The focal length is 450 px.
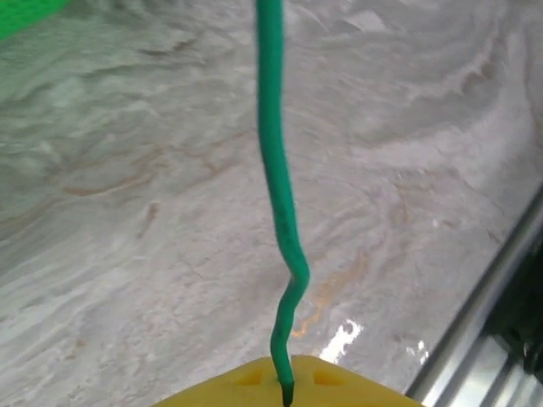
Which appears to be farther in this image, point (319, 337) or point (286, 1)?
point (286, 1)

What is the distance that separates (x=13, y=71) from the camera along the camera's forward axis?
268 mm

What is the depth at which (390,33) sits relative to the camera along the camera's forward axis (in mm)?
369

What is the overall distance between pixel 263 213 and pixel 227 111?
73mm

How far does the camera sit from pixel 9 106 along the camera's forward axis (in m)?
0.26

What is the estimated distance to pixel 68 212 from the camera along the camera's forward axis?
258mm

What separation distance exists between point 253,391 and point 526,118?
0.41 metres

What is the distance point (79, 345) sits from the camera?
24.2 centimetres

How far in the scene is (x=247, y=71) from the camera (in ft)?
1.04

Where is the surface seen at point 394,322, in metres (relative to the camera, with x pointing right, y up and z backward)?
(0.084, -0.081, -0.303)

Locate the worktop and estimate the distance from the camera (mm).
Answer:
[79, 226], 258 mm

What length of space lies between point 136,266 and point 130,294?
16 mm

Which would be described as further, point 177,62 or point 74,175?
point 177,62

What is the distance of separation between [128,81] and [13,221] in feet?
0.36

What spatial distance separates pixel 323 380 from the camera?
79mm

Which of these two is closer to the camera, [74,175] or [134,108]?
[74,175]

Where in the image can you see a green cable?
(272, 111)

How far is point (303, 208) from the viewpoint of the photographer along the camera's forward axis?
0.999 ft

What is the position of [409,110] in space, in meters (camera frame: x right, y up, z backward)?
(0.109, 0.073, -0.355)
